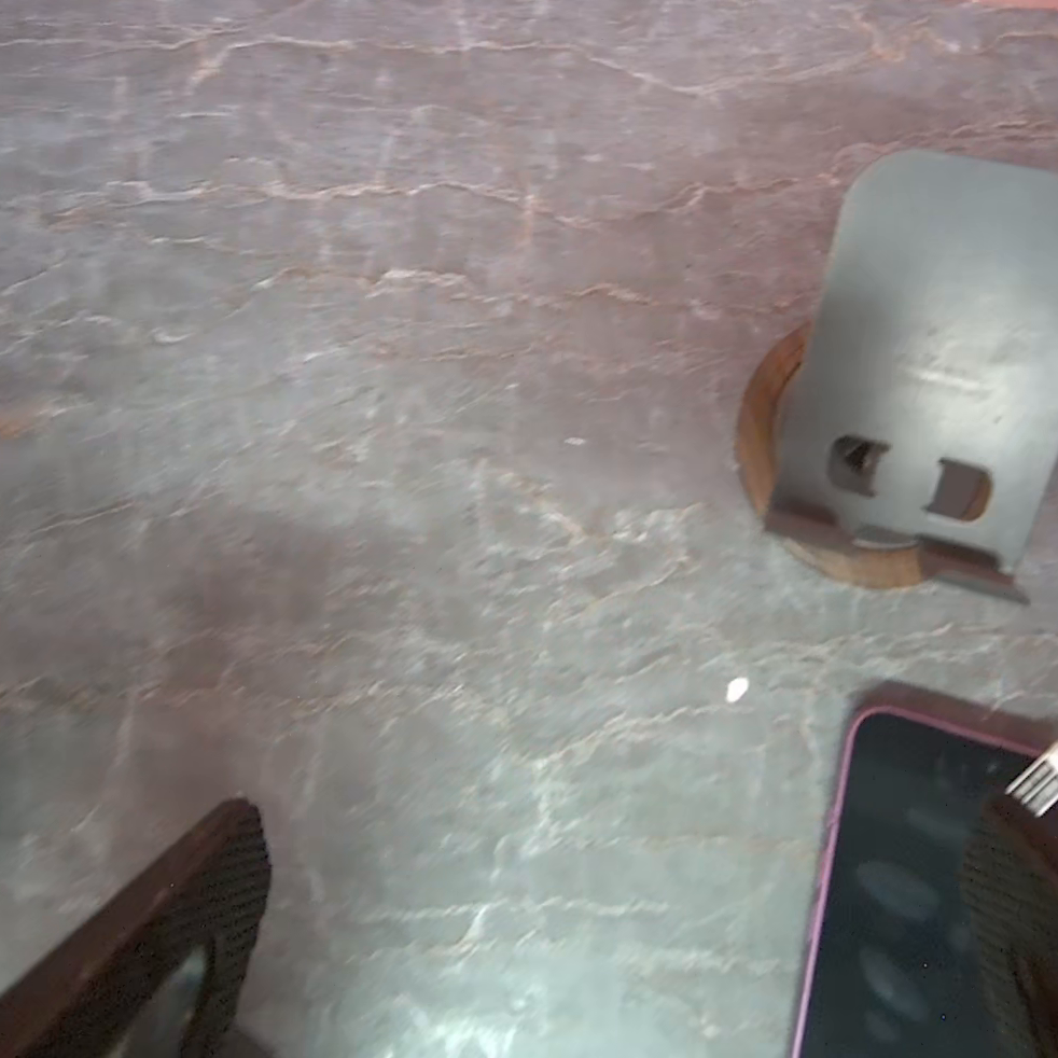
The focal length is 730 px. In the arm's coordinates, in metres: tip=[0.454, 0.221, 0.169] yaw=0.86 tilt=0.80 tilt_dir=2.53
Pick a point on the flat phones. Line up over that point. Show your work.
Flat phones: pixel (882, 877)
Where the gripper would land: (647, 753)
Gap right in the image ≈ 0.069 m
Gap up in the image ≈ -0.031 m
Image right, in the arm's axes = (cos(yaw), sin(yaw)) = (cos(0.86), sin(0.86)) = (0.652, 0.758)
Image up, in the arm's axes = (-sin(yaw), cos(yaw)) = (-0.758, 0.652)
Move = gap right × image right + gap up × image up = 0.069 × (0.652, 0.758) + (-0.031) × (-0.758, 0.652) = (0.068, 0.032) m
Target = tip + move = (0.454, 0.221) + (0.068, 0.032) = (0.522, 0.253) m
Length of the move = √(0.068² + 0.032²) = 0.075 m
Lined up before moving (within 0.02 m)? 0.075 ≥ 0.02, so no
